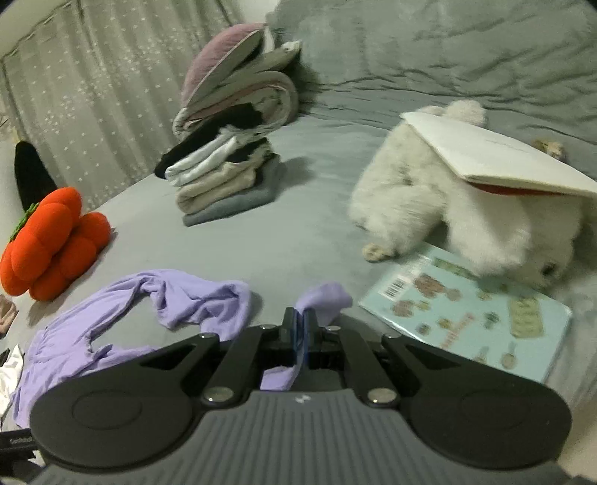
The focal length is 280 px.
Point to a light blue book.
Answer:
(485,321)

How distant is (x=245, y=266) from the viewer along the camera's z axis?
13.21 inches

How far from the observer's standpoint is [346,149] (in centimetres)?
51.6

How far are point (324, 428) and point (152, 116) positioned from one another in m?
2.523

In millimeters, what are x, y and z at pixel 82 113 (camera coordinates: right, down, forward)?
(-1916, -1179, 1652)

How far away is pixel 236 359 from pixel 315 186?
0.395 metres

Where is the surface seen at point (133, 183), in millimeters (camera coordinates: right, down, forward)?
(-1481, -572, 2095)

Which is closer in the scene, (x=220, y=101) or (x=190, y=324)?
(x=190, y=324)

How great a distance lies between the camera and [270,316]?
0.828ft

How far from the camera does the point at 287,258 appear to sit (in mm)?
318

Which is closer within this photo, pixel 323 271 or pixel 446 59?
pixel 323 271

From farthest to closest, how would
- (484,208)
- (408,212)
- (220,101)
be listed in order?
(220,101), (408,212), (484,208)

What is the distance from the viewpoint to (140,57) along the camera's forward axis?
1.620 m

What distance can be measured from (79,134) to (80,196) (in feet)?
6.479

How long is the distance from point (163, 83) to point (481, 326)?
2535 millimetres

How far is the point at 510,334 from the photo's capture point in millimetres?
143

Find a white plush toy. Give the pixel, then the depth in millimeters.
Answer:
[448, 209], 188 millimeters

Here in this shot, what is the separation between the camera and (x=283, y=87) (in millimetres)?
923

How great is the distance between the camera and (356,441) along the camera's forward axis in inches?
1.63
